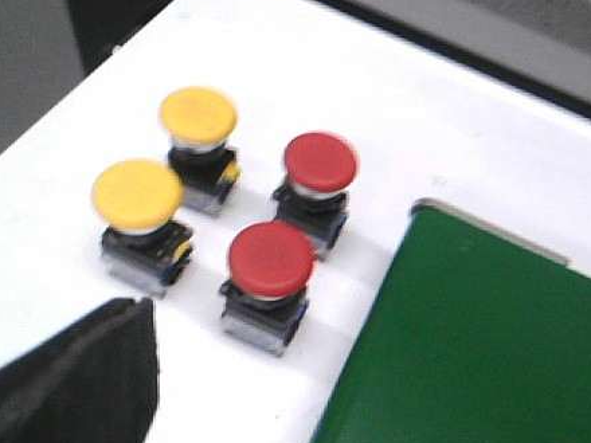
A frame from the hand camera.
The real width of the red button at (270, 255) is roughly 0.036 meters.
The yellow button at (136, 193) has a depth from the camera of 0.292 meters.
